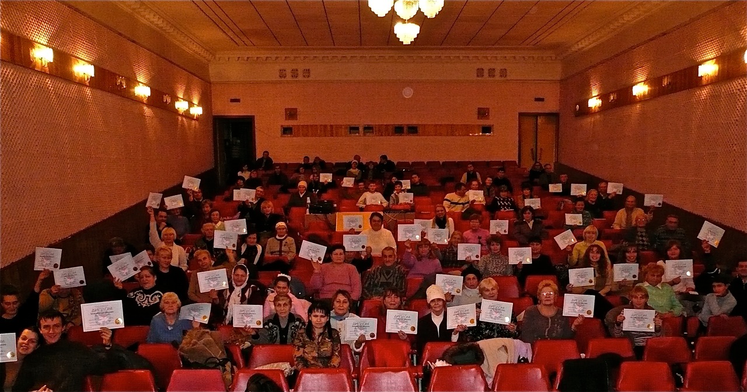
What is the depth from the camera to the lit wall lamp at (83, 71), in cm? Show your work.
Opposite edges: (83, 61), (83, 83)
True size parallel to the image plane ≈ 31.1 cm
Size in the image = 83 − 61 = 22 px
Focal length ≈ 520 px
Depth = focal length × true size ÷ size in the image = 520 × 31.1 ÷ 22 = 735.1 cm
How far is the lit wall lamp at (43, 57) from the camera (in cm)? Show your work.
Opposite edges: (40, 44), (40, 67)
True size parallel to the image plane ≈ 27.3 cm
Size in the image = 67 − 44 = 23 px
Depth = focal length × true size ÷ size in the image = 520 × 27.3 ÷ 23 = 617.2 cm
